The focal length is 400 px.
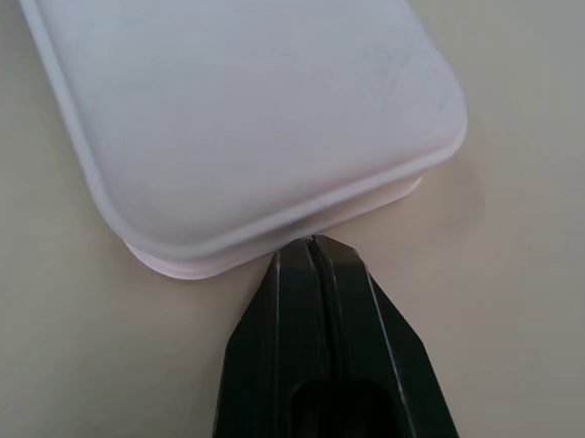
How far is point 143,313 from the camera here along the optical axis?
0.090m

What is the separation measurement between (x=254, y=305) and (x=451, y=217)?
2.64 inches

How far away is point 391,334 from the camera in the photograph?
0.202 feet

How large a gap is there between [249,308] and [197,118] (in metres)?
0.045

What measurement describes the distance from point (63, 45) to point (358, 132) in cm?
7.0

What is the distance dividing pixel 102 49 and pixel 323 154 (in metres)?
0.056

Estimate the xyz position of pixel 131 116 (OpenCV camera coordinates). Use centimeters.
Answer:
(-3.5, -2.2, 8.6)

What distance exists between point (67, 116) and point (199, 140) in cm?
3.0

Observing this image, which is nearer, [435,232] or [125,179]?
[125,179]

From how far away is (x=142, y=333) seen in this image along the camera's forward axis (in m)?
0.088

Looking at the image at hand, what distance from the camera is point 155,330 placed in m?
0.089

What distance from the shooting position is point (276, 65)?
3.80 inches

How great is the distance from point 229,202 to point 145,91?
0.111ft

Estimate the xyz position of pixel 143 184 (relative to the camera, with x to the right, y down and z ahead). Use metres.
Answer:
(-0.030, -0.007, 0.080)

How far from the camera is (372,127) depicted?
9.0 cm

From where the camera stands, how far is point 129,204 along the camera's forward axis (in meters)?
0.078

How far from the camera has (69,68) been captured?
8.9 centimetres

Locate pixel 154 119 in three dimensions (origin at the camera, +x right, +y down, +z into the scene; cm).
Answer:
(-3.0, -2.2, 8.7)

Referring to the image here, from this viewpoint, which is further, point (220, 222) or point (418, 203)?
point (418, 203)

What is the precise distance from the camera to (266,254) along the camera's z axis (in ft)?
0.300
